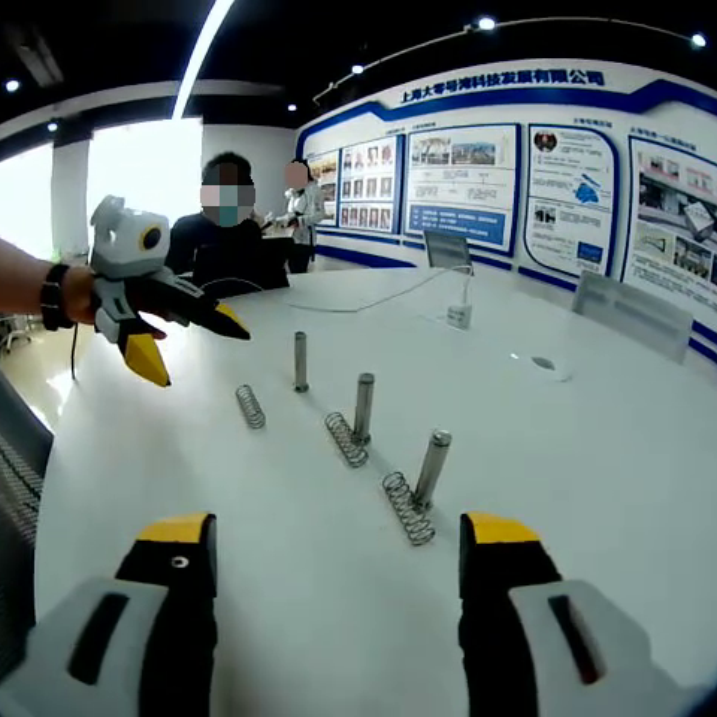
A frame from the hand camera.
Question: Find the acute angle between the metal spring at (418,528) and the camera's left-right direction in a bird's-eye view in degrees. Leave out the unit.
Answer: 74

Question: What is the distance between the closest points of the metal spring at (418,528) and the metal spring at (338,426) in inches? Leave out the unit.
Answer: 0.8

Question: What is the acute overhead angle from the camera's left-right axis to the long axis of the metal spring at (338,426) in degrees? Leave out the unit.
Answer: 63

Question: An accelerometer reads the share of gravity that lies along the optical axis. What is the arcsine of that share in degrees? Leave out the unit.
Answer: 25

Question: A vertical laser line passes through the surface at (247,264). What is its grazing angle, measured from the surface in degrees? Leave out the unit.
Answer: 18

